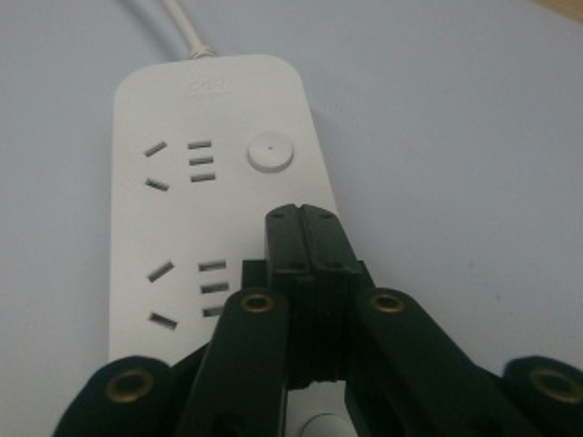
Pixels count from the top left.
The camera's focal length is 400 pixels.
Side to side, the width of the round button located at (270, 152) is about 1.4 centimeters.
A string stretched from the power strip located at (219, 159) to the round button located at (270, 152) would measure 1.6 centimeters.
